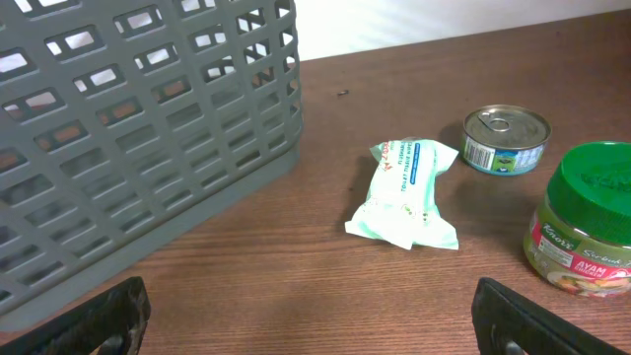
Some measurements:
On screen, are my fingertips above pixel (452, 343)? Yes.
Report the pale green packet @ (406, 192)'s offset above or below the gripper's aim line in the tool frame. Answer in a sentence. It's 47 mm down in the gripper's frame.
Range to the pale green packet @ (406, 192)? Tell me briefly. Looks like 256 mm.
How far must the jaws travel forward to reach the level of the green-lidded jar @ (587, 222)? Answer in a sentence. It's 81 mm.
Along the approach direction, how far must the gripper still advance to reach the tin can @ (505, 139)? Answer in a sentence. I'd say 216 mm.
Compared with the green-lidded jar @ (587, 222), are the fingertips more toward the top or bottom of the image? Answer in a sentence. The fingertips are closer to the bottom edge than the green-lidded jar @ (587, 222).
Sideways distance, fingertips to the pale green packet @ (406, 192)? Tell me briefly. From here, 74 mm to the right.
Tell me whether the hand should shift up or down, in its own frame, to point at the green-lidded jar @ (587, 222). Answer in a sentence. It's down.
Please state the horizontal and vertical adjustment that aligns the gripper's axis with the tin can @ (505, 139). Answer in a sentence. Shift 180 mm to the right and 21 mm down.
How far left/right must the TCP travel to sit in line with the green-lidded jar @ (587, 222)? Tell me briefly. Around 154 mm to the right.
